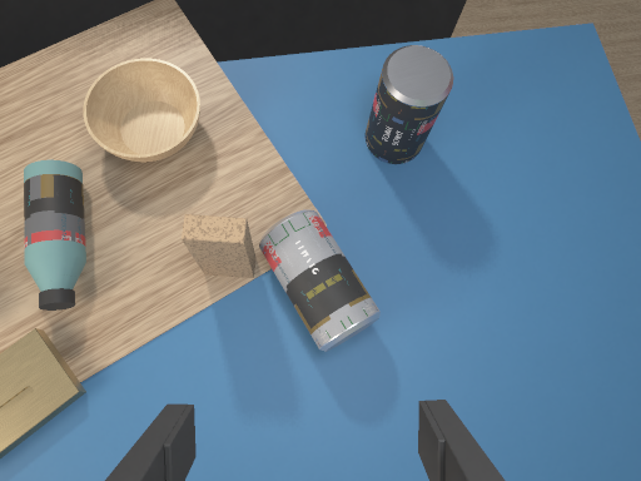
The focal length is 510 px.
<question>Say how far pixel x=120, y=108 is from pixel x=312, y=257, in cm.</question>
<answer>28</answer>
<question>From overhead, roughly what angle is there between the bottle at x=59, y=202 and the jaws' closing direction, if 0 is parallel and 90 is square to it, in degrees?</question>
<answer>80</answer>
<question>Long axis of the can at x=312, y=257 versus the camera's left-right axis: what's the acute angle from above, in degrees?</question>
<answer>59</answer>
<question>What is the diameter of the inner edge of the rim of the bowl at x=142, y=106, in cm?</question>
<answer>11</answer>
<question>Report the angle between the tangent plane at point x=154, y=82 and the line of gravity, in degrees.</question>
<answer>30</answer>
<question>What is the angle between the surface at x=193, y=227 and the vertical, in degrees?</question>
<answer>90</answer>
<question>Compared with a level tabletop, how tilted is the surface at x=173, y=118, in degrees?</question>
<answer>1</answer>
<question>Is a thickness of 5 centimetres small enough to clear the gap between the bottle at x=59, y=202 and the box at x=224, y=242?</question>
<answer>yes</answer>
